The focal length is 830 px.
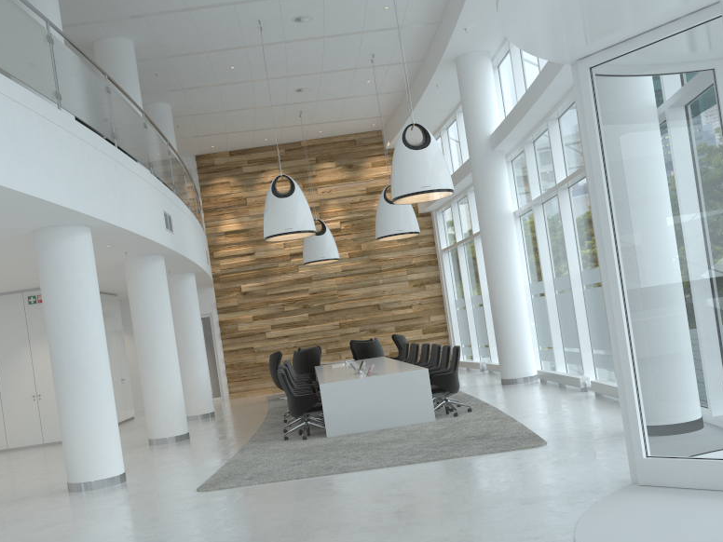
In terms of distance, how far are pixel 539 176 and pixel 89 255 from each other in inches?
315

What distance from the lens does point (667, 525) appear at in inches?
190

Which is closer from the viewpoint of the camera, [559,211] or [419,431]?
[419,431]

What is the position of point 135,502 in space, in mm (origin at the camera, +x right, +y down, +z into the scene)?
(-2278, 2332, 8179)

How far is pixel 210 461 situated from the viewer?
10.4 meters

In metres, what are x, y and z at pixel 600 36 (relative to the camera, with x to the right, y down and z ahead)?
(1.60, -1.56, 5.66)

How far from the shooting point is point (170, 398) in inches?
525

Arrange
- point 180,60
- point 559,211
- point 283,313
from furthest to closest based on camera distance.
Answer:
point 283,313 > point 180,60 > point 559,211

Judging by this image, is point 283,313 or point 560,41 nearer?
point 560,41

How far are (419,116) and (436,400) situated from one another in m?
9.16

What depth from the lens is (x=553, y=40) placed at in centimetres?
559

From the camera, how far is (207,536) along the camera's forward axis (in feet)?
20.4

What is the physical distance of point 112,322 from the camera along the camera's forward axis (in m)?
19.5

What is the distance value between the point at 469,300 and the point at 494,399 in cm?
784

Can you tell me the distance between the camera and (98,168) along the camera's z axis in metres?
9.88

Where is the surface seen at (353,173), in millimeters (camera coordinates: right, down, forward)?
(-219, -2644, 22752)

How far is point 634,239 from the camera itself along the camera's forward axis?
589 cm

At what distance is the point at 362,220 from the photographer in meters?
22.7

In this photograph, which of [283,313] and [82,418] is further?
[283,313]

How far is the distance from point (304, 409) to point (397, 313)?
11.4 m

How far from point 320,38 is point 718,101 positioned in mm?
10732

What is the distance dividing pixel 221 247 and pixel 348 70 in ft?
23.8

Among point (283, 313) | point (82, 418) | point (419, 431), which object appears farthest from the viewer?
point (283, 313)
